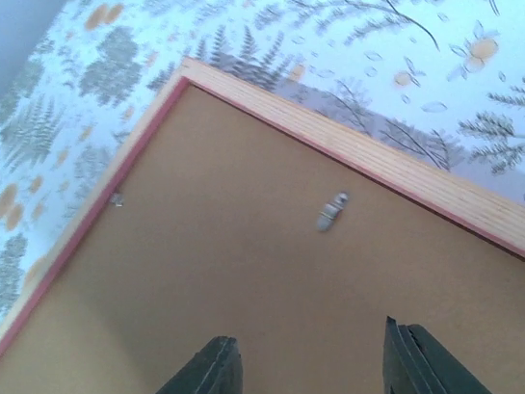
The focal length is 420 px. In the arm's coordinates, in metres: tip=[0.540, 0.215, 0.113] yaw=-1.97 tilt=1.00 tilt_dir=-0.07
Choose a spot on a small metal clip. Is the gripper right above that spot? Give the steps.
Small metal clip: pixel (333, 207)
Where the gripper would land: (413, 385)
Offset right in the picture ≈ -0.028 m
Offset up in the picture ≈ 0.082 m
Picture right, in the arm's axes = (cos(yaw), sin(yaw)) = (cos(-1.97), sin(-1.97)) = (-0.389, -0.921)
Picture up, in the arm's axes = (-sin(yaw), cos(yaw)) = (0.921, -0.389)
Move = offset right × picture right + offset up × picture up = -0.028 × (-0.389, -0.921) + 0.082 × (0.921, -0.389) = (0.086, -0.006) m
Goal = tip + move = (0.540, 0.215) + (0.086, -0.006) = (0.626, 0.209) m
Length of the move = √(0.086² + (-0.006)²) = 0.086 m
Lined up (within 0.02 m)? 0.086 ≥ 0.02, so no
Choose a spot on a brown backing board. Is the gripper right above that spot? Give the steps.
Brown backing board: pixel (203, 261)
Where the gripper would land: (413, 385)
Offset right in the picture ≈ -0.116 m
Offset up in the picture ≈ 0.072 m
Picture right, in the arm's axes = (cos(yaw), sin(yaw)) = (cos(-1.97), sin(-1.97)) = (-0.389, -0.921)
Picture up, in the arm's axes = (-sin(yaw), cos(yaw)) = (0.921, -0.389)
Move = offset right × picture right + offset up × picture up = -0.116 × (-0.389, -0.921) + 0.072 × (0.921, -0.389) = (0.111, 0.079) m
Goal = tip + move = (0.540, 0.215) + (0.111, 0.079) = (0.651, 0.294) m
Length of the move = √(0.111² + 0.079²) = 0.136 m
Lined up (within 0.02 m)? 0.136 ≥ 0.02, so no
